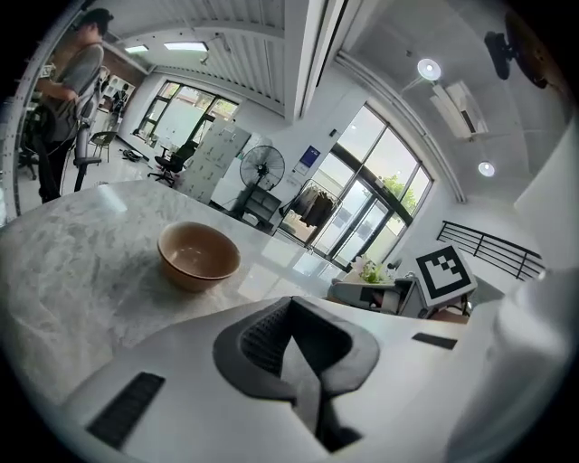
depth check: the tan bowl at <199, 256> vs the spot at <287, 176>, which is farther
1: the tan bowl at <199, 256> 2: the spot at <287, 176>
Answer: 2: the spot at <287, 176>
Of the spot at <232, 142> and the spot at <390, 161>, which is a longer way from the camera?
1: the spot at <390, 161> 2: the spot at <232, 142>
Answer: 1: the spot at <390, 161>
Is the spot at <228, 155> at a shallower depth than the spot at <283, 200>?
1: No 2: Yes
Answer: 2: Yes
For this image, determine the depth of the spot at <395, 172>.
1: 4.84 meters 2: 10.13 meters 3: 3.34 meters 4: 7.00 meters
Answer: 3: 3.34 meters
